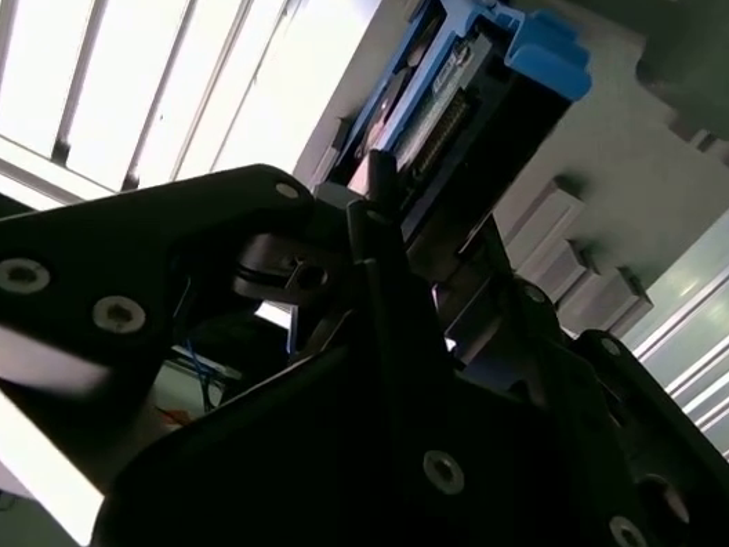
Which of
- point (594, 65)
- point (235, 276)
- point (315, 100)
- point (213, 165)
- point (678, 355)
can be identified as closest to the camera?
point (235, 276)

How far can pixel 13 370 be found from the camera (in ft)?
0.228

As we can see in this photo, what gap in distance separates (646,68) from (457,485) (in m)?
0.115

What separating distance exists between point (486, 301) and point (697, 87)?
0.223 ft

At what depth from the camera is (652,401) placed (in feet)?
0.345

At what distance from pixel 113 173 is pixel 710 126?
0.287 m

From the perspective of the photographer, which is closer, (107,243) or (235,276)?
(107,243)

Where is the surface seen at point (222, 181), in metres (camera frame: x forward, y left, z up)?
(0.108, 0.028, 0.018)

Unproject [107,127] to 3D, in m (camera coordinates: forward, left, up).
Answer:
(0.291, 0.138, 0.078)

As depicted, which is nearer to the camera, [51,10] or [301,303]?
[301,303]

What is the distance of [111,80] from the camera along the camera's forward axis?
0.277 m

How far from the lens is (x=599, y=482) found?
0.242 ft

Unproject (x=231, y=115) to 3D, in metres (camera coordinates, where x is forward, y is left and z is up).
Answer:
(0.281, 0.069, 0.082)

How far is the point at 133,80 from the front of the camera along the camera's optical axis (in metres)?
0.276

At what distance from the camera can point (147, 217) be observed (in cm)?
9.1

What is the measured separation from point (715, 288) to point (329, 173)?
0.234m

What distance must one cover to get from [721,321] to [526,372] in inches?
11.57

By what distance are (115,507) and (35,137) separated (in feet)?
0.992

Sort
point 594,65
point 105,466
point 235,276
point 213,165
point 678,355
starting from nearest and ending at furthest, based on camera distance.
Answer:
point 105,466, point 235,276, point 594,65, point 213,165, point 678,355

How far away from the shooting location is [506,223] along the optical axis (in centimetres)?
29.2

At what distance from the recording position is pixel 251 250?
10.8cm

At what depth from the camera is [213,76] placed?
0.890 feet

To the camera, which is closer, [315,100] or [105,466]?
[105,466]
